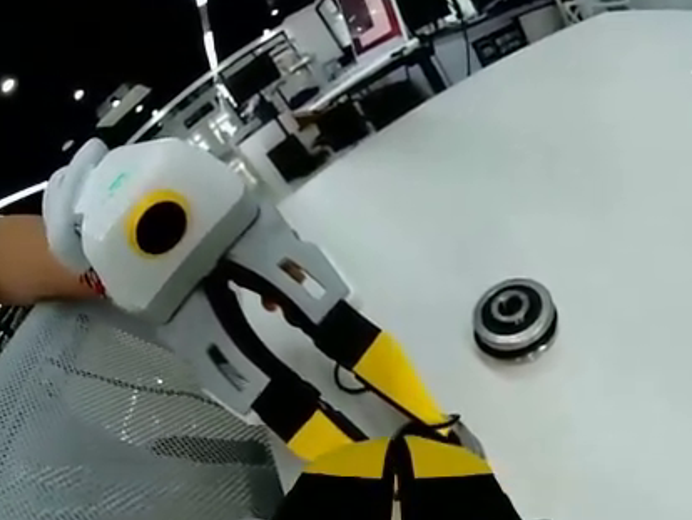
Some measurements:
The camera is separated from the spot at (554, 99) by 0.345 m.
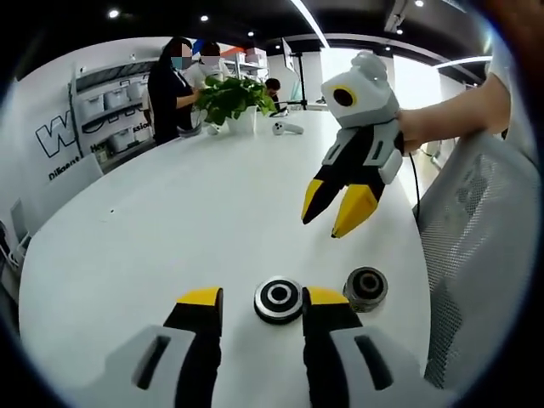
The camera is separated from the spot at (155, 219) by 0.271 m.
